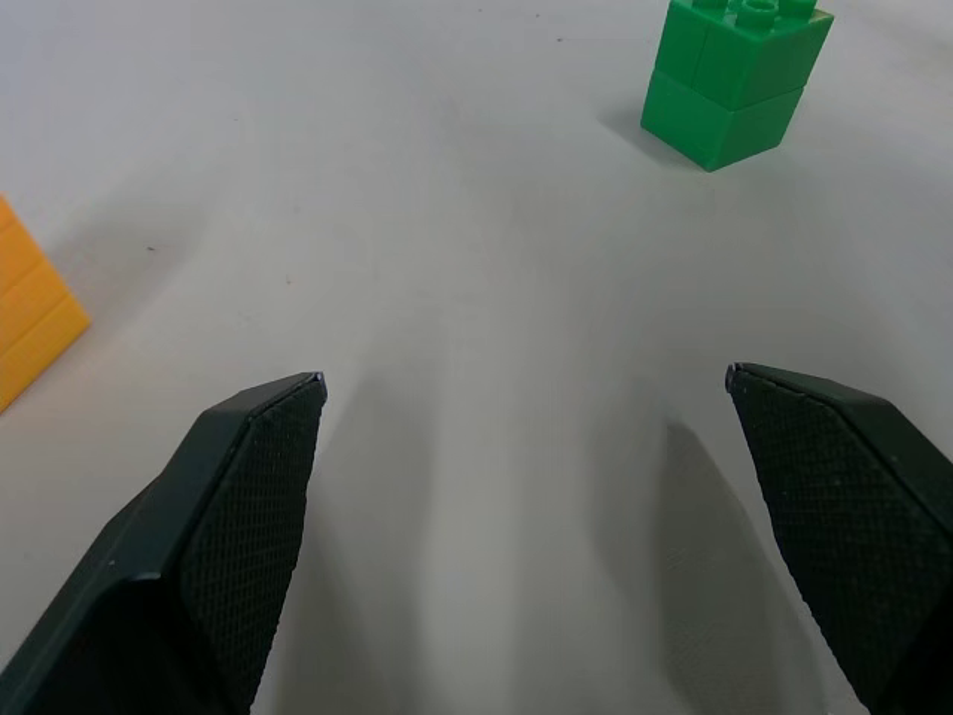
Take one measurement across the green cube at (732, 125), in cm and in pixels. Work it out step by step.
Actual size ≈ 4.3 cm
Edges: (642, 115), (784, 132)
Apparent size = √((784 − 642)² + (132 − 115)²) = 143 px
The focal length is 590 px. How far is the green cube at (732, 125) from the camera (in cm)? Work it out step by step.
Depth = focal length × actual size ÷ apparent size = 590 × 4.3 ÷ 143 = 17.7 cm
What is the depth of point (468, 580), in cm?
9.3
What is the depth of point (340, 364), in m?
0.121
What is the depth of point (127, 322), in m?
0.129
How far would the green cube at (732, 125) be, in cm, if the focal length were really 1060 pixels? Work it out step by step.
Depth = focal length × actual size ÷ apparent size = 1060 × 4.3 ÷ 143 = 31.9 cm
